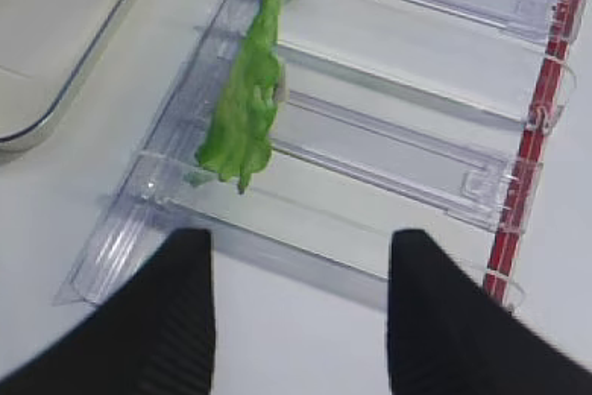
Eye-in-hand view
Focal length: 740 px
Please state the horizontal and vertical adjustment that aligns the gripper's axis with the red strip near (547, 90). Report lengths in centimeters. It's 12.9 cm right and 6.5 cm down.
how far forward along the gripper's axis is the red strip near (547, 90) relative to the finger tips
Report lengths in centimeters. 26.3 cm more.
